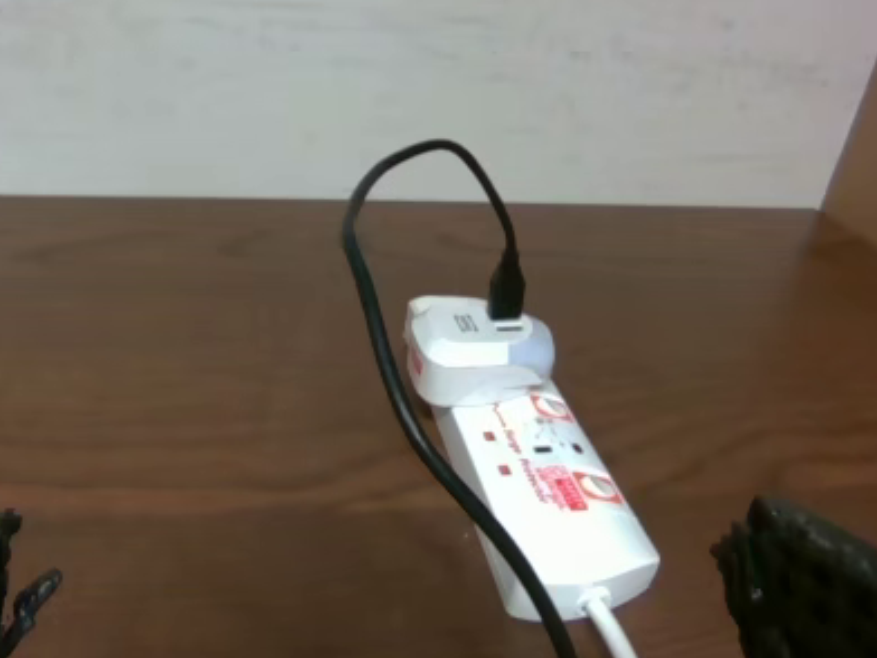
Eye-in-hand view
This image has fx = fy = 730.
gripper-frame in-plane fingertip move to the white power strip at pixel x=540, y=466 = 8.2 centimeters right / 12.8 centimeters down
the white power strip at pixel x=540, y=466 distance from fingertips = 24.6 centimeters
